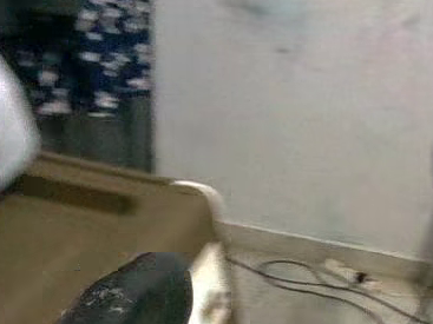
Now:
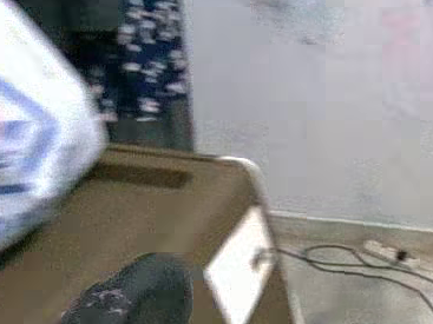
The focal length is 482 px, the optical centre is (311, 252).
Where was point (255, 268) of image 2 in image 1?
[205, 316]
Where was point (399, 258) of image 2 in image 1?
[359, 280]
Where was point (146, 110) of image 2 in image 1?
[103, 105]
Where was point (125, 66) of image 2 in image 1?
[83, 55]
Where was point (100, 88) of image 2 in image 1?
[53, 76]
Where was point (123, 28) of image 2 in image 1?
[83, 14]
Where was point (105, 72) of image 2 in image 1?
[60, 58]
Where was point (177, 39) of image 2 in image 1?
[144, 32]
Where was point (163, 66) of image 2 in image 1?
[126, 59]
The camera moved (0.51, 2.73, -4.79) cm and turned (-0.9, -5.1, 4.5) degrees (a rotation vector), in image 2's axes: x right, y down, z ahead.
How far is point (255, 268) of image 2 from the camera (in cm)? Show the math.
In image 1: (205, 316)
Lens distortion: small
Corrected for the turn = (205, 316) rotated by (0.9, 5.1, -4.5) degrees = (254, 314)
Disparity in y = 314 − 268 = 46 px
Pixels from centre = 314 − 252 = 62 px
Depth = (focal length × move down − pixels from centre × move ahead) / disparity = (482 × 2.73 − 62 × (-4.79)) / 46 = (1315.86 − (-296.98)) / 46 = 1612.84 / 46 = 35.1 cm
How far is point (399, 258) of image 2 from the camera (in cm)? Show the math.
In image 1: (359, 280)
Lens distortion: small
Corrected for the turn = (359, 280) rotated by (0.9, 5.1, -4.5) degrees = (405, 267)
Disparity in y = 267 − 258 = 9 px, too small to triangulate
Depth ≈ 145.0 cm
